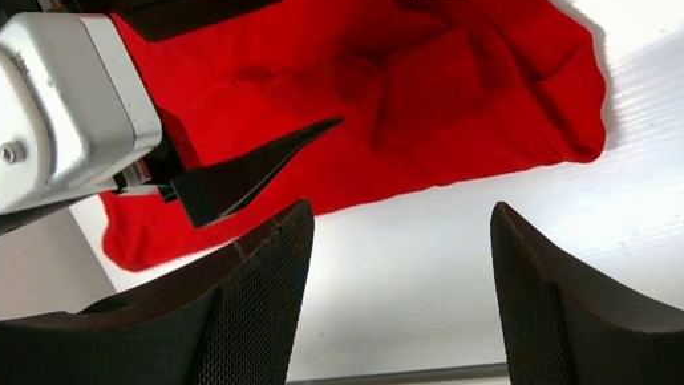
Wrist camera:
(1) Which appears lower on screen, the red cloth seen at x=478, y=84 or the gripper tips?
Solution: The gripper tips.
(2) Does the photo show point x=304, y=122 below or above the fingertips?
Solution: Above.
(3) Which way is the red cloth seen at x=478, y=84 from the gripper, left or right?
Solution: Right.
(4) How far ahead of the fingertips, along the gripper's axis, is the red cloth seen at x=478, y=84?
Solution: Approximately 0.126 m.
